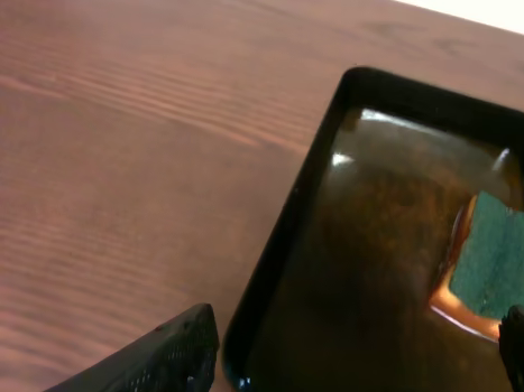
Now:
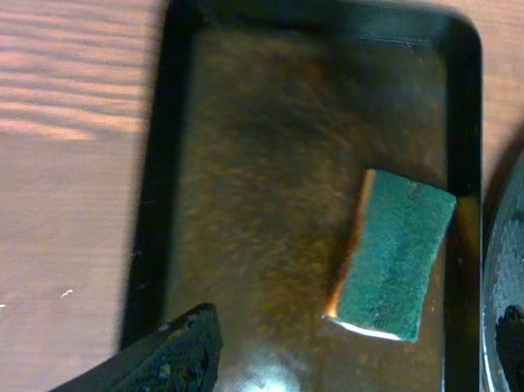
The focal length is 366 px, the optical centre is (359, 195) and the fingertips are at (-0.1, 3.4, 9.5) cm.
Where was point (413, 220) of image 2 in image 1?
[512, 233]
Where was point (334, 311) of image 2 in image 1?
[446, 287]
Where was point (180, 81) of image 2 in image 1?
[335, 125]
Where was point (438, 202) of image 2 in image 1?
out of view
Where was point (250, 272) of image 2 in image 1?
[363, 259]
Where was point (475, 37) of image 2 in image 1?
out of view
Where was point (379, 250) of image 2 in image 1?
[485, 248]
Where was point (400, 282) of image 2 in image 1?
[503, 278]
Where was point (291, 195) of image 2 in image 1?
[403, 212]
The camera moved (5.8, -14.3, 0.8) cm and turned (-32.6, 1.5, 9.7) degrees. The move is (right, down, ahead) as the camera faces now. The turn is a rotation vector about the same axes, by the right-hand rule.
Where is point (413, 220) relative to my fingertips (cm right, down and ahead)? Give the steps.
Match in image 1: (512, 233)
Lens distortion: small
With the camera's turn undone = (512, 233) rotated by (32.6, -1.5, -9.7) degrees = (506, -18)
Shift in y = -18 - 220 = -238 px
Pixels from centre = -18 - 195 = -213 px
Depth = (focal length × move down - pixels from centre × move ahead) / shift = (366 × (-14.3) - (-213) × 0.8) / (-238) = (-5233.8 - (-170.4)) / (-238) = -5063.4 / (-238) = 21.3 cm
Right of the camera = (x - centre x) × depth / focal length = (413 - 359) × 21.3 / 366 = 3.1 cm
Down from the camera = (y - centre y) × depth / focal length = (220 - 195) × 21.3 / 366 = 1.5 cm
Offset = (right, down, depth) - fingertips = (3.1, 1.5, 21.3) - (-0.1, 3.4, 9.5) = (3.2, -1.9, 11.8) cm
Between the fingers? no
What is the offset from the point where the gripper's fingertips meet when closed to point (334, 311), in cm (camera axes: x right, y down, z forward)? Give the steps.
Match in image 1: (446, 287)
Lens distortion: small
With the camera's turn undone = (446, 287) rotated by (32.6, -1.5, -9.7) degrees = (435, 58)
Shift in y = 58 - 311 = -253 px
Pixels from centre = 58 - 195 = -137 px
Depth = (focal length × move down - pixels from centre × move ahead) / shift = (366 × (-14.3) - (-137) × 0.8) / (-253) = (-5233.8 - (-109.6)) / (-253) = -5124.2 / (-253) = 20.3 cm
Right of the camera = (x - centre x) × depth / focal length = (334 - 359) × 20.3 / 366 = -1.4 cm
Down from the camera = (y - centre y) × depth / focal length = (311 - 195) × 20.3 / 366 = 6.4 cm
Offset = (right, down, depth) - fingertips = (-1.4, 6.4, 20.3) - (-0.1, 3.4, 9.5) = (-1.3, 3.0, 10.8) cm
Between the fingers? no
